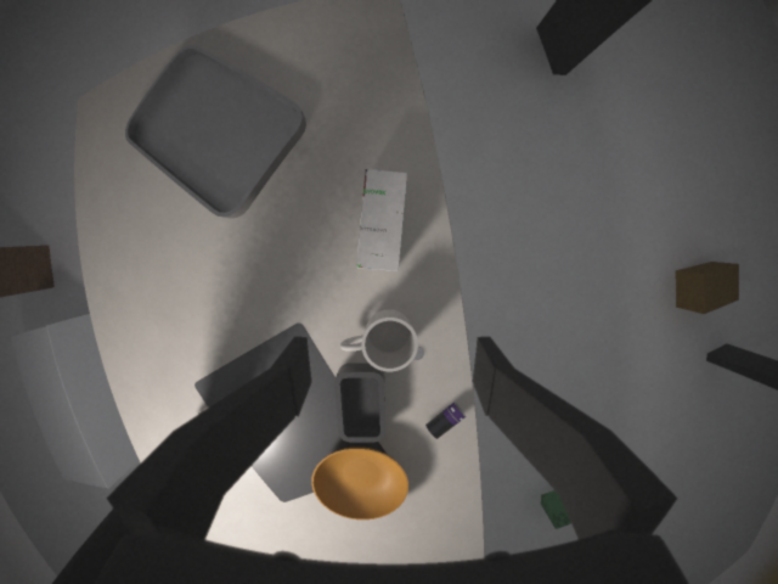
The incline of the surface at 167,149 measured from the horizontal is 0 degrees.
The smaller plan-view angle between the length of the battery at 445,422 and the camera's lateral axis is 42 degrees.
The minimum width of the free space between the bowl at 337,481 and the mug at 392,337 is 152 millimeters.
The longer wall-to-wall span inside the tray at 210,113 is 305 millimeters.
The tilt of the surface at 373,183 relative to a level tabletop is 0 degrees.
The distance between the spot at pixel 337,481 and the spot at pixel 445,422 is 235 millimeters.
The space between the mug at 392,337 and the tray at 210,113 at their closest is 254 millimeters.
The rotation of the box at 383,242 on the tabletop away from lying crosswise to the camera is 85 degrees.
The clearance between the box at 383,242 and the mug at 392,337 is 61 millimeters.
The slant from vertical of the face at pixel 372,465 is 88 degrees.
